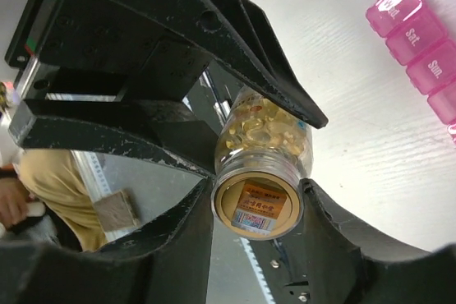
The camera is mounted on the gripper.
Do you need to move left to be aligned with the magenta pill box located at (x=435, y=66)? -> no
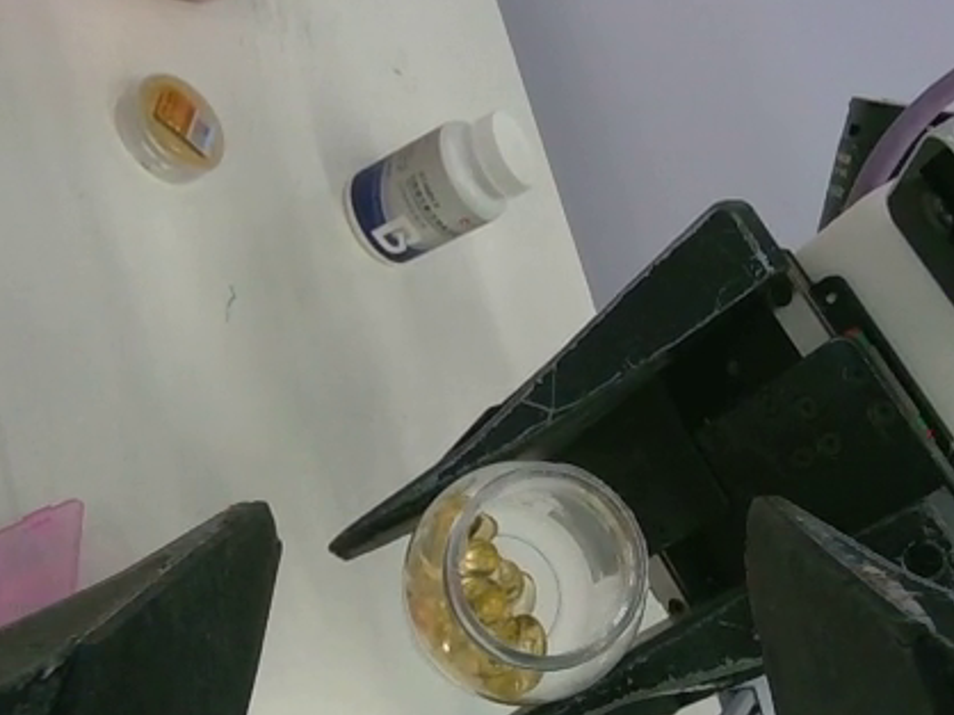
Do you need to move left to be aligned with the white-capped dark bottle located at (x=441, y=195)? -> yes
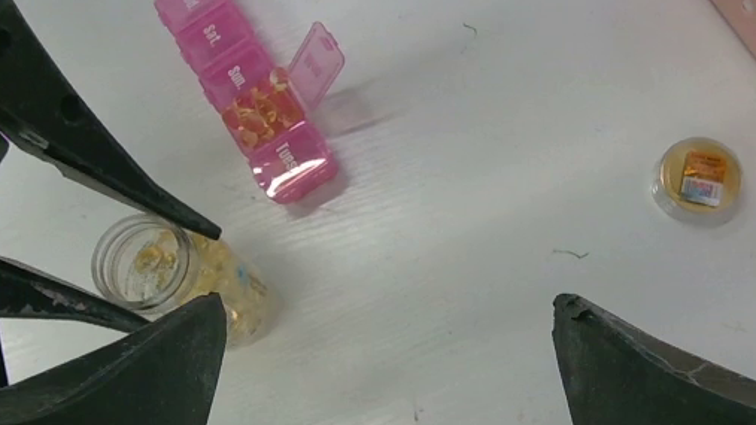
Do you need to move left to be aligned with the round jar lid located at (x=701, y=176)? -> no
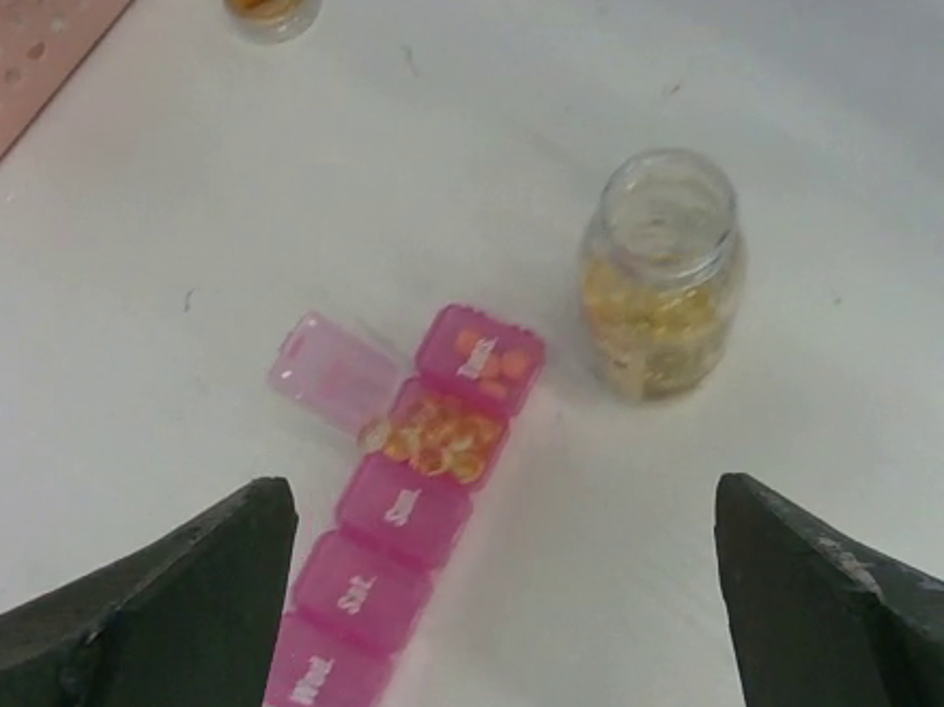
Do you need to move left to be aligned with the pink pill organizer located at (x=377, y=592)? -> yes
